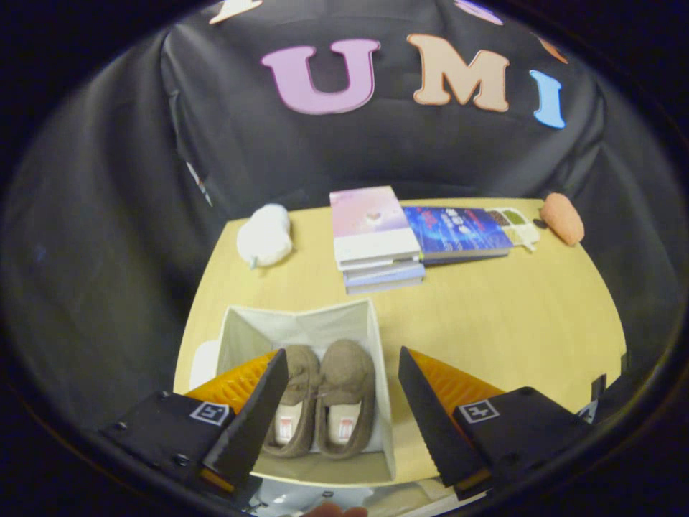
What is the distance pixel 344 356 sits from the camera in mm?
301

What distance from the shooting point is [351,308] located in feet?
0.868

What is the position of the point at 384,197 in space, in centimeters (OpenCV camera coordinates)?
(9.8, -17.4, 56.3)

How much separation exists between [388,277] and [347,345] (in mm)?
183

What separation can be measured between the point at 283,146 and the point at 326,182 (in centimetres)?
19.7

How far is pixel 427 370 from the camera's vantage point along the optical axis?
10.4 centimetres

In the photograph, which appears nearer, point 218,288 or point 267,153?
point 218,288

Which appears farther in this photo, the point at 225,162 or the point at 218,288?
the point at 225,162

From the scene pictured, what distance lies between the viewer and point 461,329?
36.9cm

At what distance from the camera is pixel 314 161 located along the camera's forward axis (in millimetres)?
674

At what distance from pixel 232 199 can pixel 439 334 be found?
2.618 ft

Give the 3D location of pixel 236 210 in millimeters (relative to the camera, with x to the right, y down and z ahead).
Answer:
(-401, -209, 796)

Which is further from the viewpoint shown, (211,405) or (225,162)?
(225,162)

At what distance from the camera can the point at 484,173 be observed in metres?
0.689

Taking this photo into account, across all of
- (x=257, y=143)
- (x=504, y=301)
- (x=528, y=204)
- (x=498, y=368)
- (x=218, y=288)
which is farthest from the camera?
(x=528, y=204)

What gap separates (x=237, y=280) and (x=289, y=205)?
0.391m

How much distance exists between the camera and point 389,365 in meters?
0.338

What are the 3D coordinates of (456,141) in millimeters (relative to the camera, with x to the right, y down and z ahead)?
(351, -435, 603)

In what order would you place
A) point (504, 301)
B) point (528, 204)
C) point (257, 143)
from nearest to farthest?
1. point (504, 301)
2. point (257, 143)
3. point (528, 204)

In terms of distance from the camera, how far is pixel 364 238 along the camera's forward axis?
0.450m

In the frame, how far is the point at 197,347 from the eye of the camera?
0.382 meters

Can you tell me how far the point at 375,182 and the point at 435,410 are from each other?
2.515 feet

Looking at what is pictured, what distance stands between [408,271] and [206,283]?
0.491m
